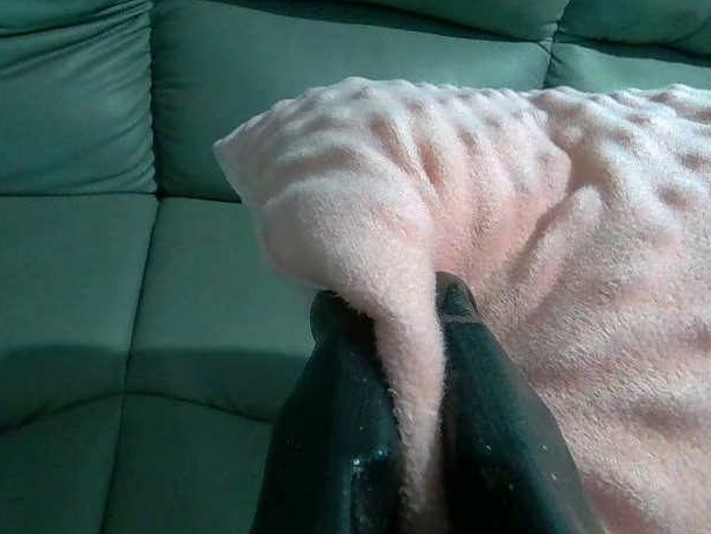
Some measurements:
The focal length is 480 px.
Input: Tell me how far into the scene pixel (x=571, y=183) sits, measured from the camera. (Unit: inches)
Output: I'd say 4.9 inches.
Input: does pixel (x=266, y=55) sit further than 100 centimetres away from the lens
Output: no
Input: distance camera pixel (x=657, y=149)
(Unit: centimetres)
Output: About 13.3 centimetres.
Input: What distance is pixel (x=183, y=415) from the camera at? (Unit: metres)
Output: Maybe 0.414 metres.
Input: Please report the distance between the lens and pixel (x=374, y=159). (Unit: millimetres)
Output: Somewhere near 105 millimetres.
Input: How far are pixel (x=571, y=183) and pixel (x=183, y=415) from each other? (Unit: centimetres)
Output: They're about 38.5 centimetres apart.
